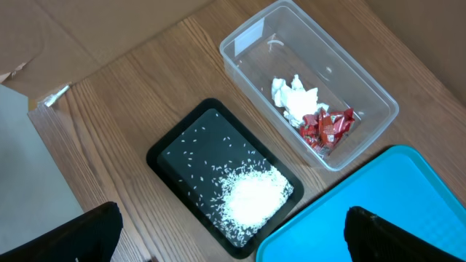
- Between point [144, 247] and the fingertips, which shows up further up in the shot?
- The fingertips are further up in the shot.
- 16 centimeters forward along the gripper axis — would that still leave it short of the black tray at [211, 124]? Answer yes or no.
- yes
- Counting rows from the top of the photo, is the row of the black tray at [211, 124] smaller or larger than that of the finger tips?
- The row number is smaller for the black tray at [211, 124].
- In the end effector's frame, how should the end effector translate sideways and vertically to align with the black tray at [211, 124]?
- Move 1.9 inches left and 5.4 inches down.
